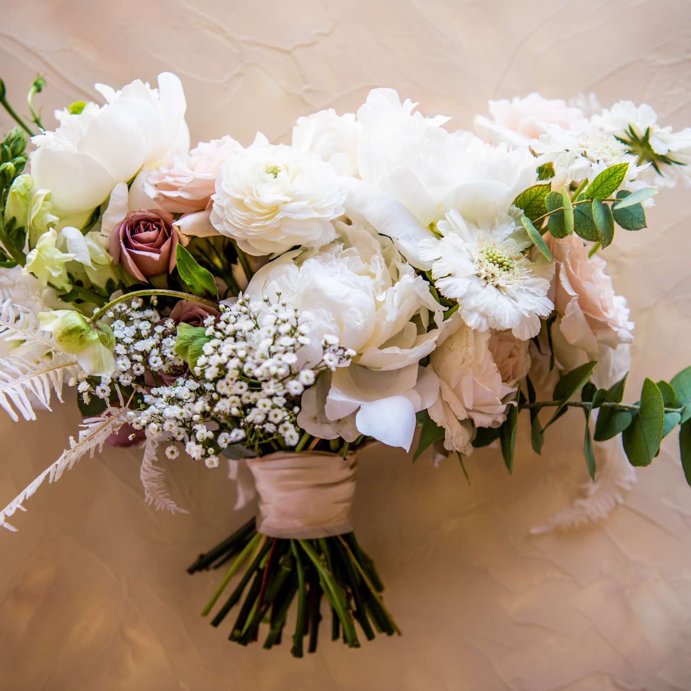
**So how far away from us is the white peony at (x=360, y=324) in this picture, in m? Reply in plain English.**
In this image, the depth of the white peony at (x=360, y=324) is roughly 0.355m.

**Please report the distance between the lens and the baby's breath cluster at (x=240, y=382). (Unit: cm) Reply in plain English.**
The baby's breath cluster at (x=240, y=382) sits 35.1cm from the camera.

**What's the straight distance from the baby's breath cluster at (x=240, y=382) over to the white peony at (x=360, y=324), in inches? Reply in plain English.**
Measured point to point, the baby's breath cluster at (x=240, y=382) and the white peony at (x=360, y=324) are 2.5in apart.

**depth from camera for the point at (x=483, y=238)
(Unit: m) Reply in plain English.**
From where the picture was taken, the point at (x=483, y=238) is about 0.376m away.

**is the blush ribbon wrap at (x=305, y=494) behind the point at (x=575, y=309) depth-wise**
Yes.

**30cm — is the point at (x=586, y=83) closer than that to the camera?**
No.

